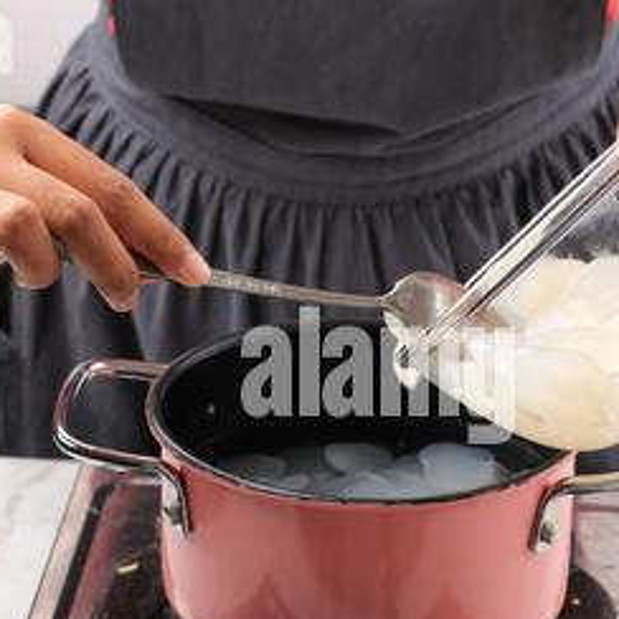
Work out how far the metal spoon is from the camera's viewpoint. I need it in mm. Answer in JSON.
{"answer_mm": 1079}

